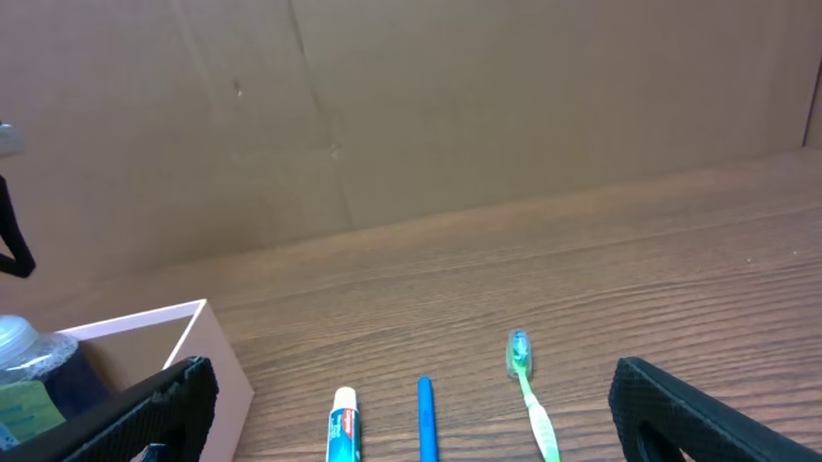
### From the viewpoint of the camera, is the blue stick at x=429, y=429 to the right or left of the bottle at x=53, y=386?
Right.

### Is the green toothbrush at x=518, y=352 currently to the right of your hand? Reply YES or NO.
YES.

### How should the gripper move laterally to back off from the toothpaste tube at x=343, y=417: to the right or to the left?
Right.

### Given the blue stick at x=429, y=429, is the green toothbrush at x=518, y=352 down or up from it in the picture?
Up.

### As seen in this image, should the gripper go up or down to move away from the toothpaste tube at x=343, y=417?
Up.

